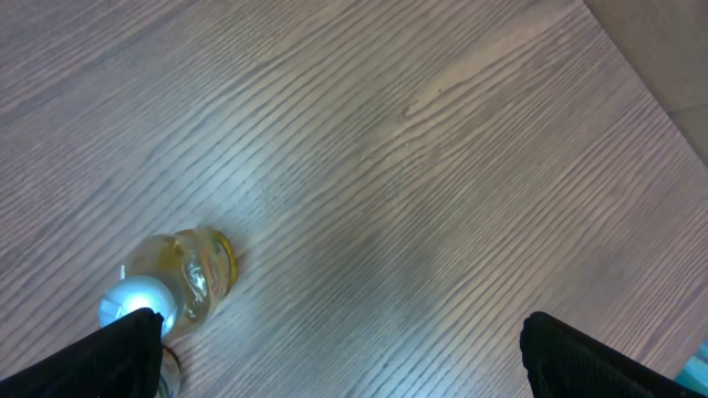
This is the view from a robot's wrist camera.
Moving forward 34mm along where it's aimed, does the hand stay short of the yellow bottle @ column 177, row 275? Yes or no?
yes

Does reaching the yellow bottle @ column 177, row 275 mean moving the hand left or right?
left

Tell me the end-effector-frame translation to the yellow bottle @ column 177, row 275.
left by 88mm, down by 40mm, forward by 76mm

